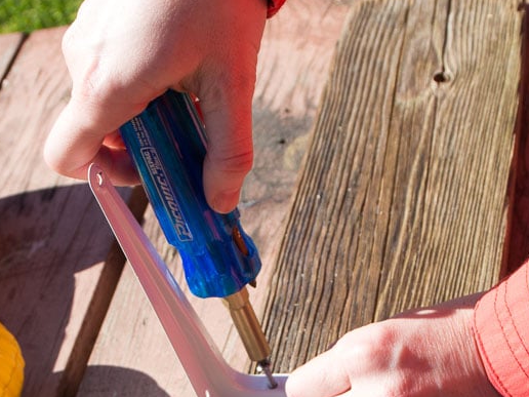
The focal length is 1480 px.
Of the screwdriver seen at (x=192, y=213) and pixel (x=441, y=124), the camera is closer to the screwdriver seen at (x=192, y=213).
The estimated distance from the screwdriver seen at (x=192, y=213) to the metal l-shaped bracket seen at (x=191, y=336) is 8 cm.
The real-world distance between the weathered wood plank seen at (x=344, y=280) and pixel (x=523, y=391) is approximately 15 cm.
